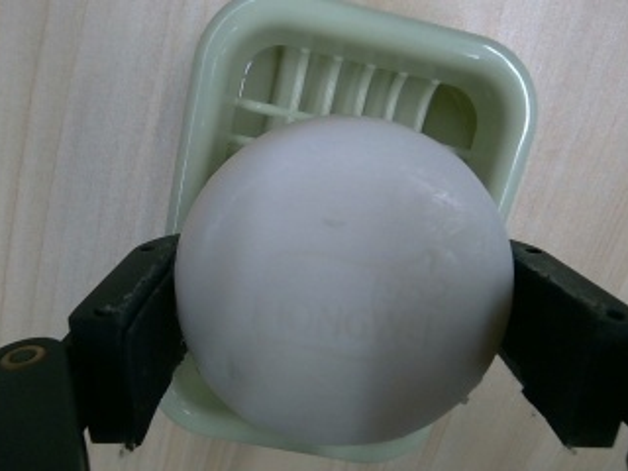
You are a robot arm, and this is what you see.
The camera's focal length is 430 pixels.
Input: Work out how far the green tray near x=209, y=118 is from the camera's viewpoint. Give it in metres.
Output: 0.103 m
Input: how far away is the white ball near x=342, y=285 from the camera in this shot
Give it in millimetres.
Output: 72 mm
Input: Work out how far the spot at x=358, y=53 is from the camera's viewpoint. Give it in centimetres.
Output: 10.9 cm
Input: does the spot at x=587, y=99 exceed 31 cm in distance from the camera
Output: Nope
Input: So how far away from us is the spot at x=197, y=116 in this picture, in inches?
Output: 4.0 in
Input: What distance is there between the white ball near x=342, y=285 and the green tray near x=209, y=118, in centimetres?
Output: 5.7 cm
